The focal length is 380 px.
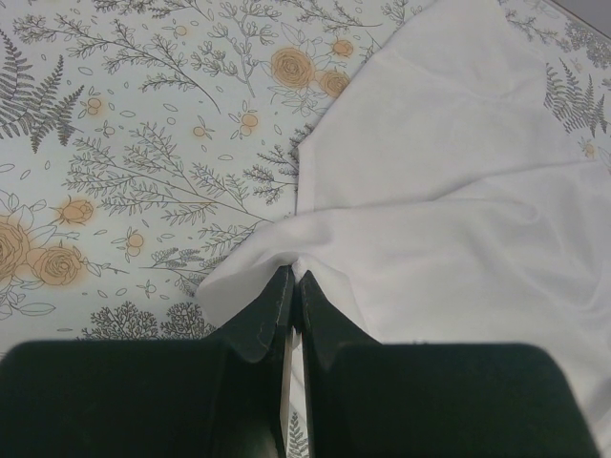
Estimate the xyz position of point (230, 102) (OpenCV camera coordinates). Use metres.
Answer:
(-0.055, -0.107, 0.306)

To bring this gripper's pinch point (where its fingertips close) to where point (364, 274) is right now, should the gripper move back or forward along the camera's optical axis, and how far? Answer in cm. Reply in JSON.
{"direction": "forward", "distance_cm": 15.1}

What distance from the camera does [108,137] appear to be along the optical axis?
277 mm

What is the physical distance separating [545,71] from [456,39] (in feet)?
0.37

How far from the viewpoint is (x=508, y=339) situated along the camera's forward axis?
33.2 cm

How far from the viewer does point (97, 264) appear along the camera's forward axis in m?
0.26

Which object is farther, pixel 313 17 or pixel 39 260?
pixel 313 17

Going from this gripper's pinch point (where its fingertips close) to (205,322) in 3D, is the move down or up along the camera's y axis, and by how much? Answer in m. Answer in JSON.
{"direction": "down", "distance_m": 0.047}

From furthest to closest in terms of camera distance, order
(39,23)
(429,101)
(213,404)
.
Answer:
(429,101) → (39,23) → (213,404)

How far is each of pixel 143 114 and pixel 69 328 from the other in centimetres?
16.4

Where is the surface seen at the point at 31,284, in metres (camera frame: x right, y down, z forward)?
(-0.178, 0.035, 0.247)

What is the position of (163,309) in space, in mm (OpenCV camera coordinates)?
(-95, 55, 265)

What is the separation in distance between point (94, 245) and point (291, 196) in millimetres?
150

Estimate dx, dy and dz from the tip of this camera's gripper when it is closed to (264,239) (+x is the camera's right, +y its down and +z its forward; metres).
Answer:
(-0.024, -0.012, 0.137)

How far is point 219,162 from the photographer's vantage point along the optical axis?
0.29 m

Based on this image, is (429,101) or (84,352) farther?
(429,101)

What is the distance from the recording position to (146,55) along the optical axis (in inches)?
11.62

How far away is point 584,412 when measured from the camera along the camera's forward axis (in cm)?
33.9

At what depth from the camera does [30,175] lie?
0.849ft

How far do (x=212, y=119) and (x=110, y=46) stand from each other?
96 mm

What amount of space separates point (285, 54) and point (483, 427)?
0.34 meters

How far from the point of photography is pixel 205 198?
28.7 centimetres

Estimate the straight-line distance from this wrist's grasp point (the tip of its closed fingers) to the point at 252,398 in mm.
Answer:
100

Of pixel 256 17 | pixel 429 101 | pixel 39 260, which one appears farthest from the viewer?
pixel 429 101

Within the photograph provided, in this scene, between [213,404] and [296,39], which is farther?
[296,39]

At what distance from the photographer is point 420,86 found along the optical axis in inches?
14.13

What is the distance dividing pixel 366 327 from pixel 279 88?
0.21 m
